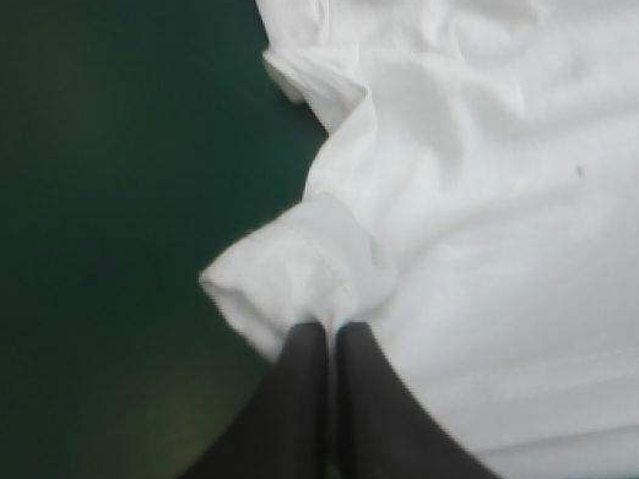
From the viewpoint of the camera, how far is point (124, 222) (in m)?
0.295

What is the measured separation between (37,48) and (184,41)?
0.078 metres

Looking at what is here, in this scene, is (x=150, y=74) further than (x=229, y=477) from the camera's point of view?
Yes

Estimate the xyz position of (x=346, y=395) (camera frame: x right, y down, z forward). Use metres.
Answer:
(0.004, 0.024, 0.093)

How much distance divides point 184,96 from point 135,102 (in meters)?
0.025

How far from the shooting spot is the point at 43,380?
29.5 centimetres

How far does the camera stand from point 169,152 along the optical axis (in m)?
0.294

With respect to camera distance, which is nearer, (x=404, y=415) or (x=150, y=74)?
(x=404, y=415)

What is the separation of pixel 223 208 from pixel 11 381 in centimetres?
13.0

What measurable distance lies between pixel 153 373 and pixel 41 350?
58 millimetres

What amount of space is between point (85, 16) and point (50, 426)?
0.658 feet

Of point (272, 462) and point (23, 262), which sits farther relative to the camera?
point (23, 262)

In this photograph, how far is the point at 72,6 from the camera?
30.6 cm

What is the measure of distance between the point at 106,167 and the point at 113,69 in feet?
0.162

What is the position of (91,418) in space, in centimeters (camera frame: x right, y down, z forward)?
(-10.5, 8.3, 28.9)

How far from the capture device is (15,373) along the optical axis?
298mm

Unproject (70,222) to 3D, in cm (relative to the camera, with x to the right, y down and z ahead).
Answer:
(-12.1, -0.9, 29.9)

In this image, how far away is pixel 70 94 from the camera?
0.304 meters

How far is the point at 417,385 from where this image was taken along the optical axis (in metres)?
0.213

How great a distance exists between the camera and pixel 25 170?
305 mm

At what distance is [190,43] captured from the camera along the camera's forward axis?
0.295m
